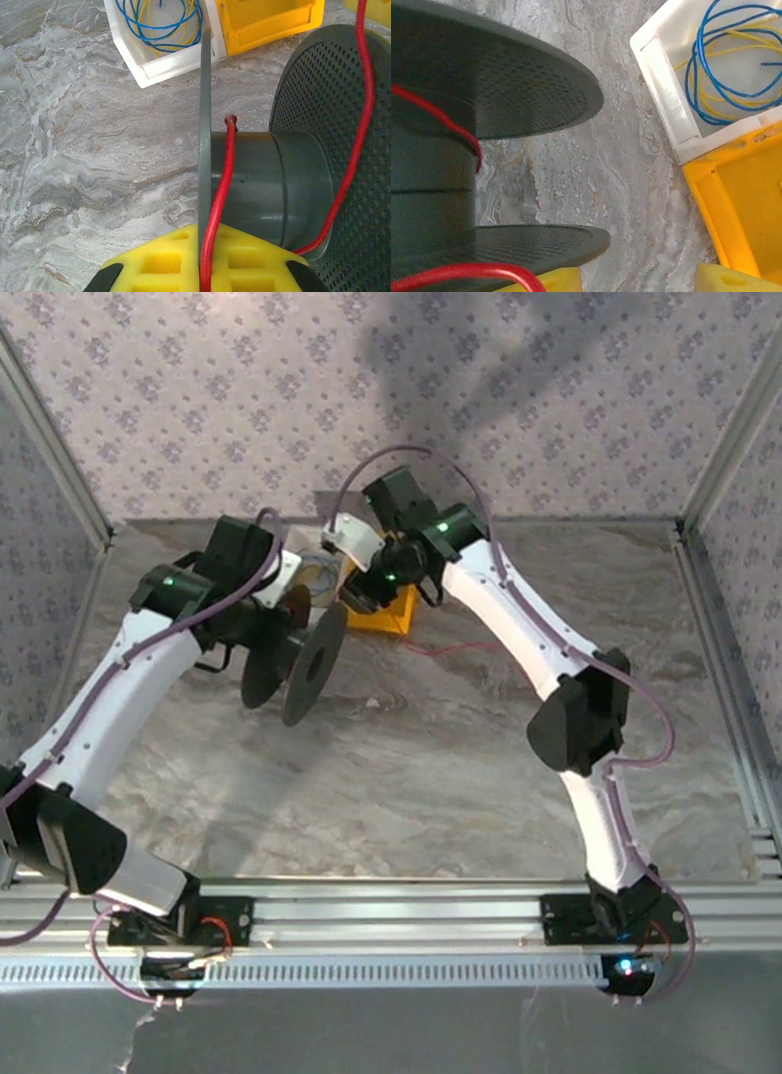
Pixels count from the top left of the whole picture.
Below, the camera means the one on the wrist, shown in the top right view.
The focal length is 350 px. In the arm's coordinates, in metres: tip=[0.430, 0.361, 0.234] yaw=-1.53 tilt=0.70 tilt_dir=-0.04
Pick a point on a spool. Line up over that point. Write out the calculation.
Spool: at (440, 89)
Spot straight below the gripper: (622, 256)
Error right in the image ≈ -0.071 m
Error up in the image ≈ 0.066 m
Image right, in the arm's axes = (cos(yaw), sin(yaw)) = (cos(-1.53), sin(-1.53)) = (0.041, -0.999)
Image up, in the arm's axes = (-sin(yaw), cos(yaw)) = (0.999, 0.041)
Move = error right * image right + error up * image up = -0.071 * (0.041, -0.999) + 0.066 * (0.999, 0.041) = (0.063, 0.074) m
New position = tip + move = (0.430, 0.361) + (0.063, 0.074) = (0.493, 0.435) m
Distance to move = sqrt(0.063^2 + 0.074^2) = 0.097 m
Lined up to begin with (within 0.02 m)? 0.097 >= 0.02, so no
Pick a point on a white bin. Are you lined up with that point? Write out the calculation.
White bin: at (657, 71)
Spot straight below the gripper: (622, 256)
Error right in the image ≈ 0.029 m
Error up in the image ≈ 0.150 m
Image right, in the arm's axes = (cos(yaw), sin(yaw)) = (cos(-1.53), sin(-1.53)) = (0.041, -0.999)
Image up, in the arm's axes = (-sin(yaw), cos(yaw)) = (0.999, 0.041)
Move = error right * image right + error up * image up = 0.029 * (0.041, -0.999) + 0.150 * (0.999, 0.041) = (0.151, -0.023) m
New position = tip + move = (0.430, 0.361) + (0.151, -0.023) = (0.581, 0.338) m
Distance to move = sqrt(0.151^2 + (-0.023)^2) = 0.153 m
Lined up (within 0.02 m)? 0.153 >= 0.02, so no
